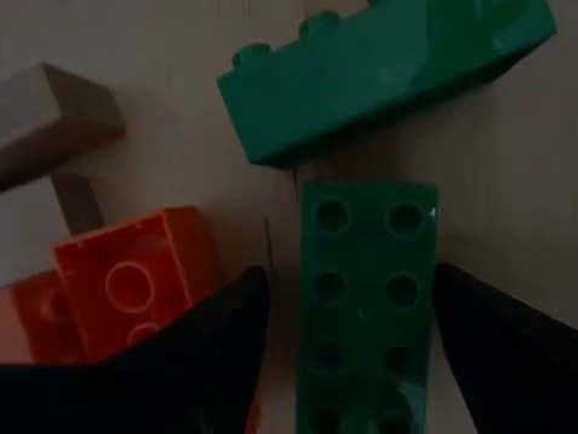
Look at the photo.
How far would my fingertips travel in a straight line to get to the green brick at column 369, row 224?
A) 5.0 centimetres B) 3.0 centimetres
B)
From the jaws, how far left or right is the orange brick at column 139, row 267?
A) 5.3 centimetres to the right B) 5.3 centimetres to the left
B)
